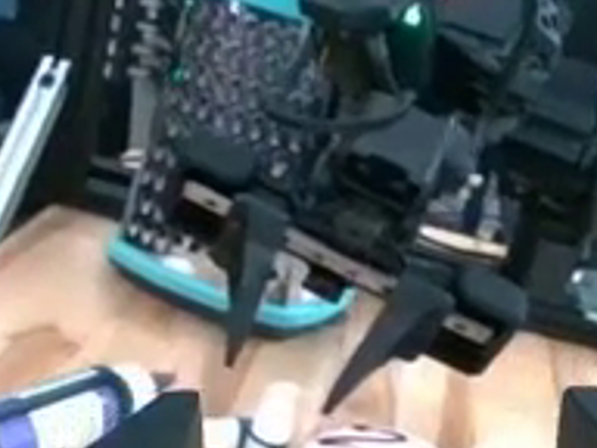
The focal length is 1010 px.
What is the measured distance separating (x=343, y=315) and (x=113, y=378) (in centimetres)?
23.6

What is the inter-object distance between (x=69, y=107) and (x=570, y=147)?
34.6 centimetres

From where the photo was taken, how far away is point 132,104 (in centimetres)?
73.1

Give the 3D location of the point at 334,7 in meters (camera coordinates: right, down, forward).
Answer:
(0.017, -0.102, 0.486)

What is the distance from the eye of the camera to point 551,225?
2.331 ft

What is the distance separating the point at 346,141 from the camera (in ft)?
1.624

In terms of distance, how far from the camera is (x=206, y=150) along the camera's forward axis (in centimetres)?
49.2

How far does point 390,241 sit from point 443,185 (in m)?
0.042

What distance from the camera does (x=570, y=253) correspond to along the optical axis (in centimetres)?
71.3

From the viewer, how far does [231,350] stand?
46.4 cm

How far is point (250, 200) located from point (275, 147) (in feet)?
0.335

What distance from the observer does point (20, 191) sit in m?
0.680

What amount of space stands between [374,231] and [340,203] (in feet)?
0.072

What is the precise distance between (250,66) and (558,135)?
0.215 meters

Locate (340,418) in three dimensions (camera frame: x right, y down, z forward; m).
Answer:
(0.023, 0.105, 0.543)

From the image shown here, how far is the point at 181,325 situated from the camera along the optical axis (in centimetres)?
61.0

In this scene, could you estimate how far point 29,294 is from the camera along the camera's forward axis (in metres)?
0.601

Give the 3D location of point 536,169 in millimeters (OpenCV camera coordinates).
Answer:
(162, -37, 688)
